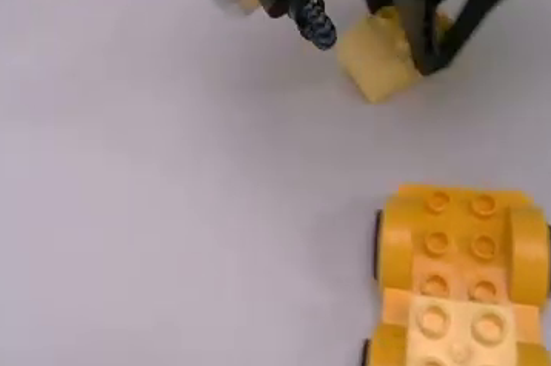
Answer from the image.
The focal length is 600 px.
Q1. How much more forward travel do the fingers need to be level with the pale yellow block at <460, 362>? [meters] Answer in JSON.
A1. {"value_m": 0.054}

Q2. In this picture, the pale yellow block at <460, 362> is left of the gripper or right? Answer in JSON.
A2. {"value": "right"}

